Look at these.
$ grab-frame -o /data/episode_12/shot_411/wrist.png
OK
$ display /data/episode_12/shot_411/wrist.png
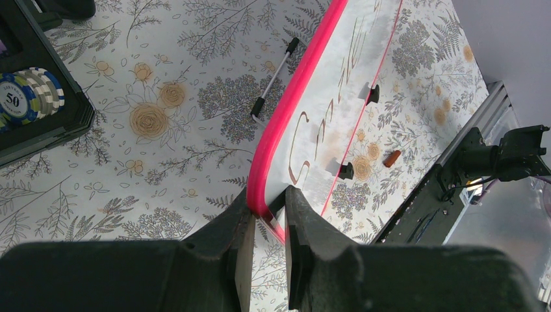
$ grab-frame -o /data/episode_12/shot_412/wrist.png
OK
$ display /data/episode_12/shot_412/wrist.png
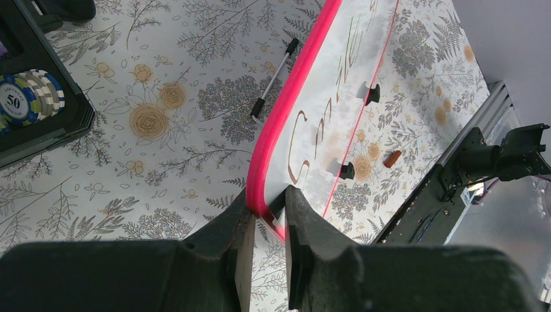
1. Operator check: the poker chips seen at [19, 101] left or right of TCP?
The lateral correction needed for the poker chips seen at [19, 101] is to the left.
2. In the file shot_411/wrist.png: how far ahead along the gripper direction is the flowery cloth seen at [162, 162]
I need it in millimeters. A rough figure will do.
The fingertips would draw even with the flowery cloth seen at [162, 162] after a forward move of 116 mm.
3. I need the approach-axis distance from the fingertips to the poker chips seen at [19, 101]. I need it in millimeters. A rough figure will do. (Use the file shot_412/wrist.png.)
The axial distance from the jaws to the poker chips seen at [19, 101] is 90 mm.
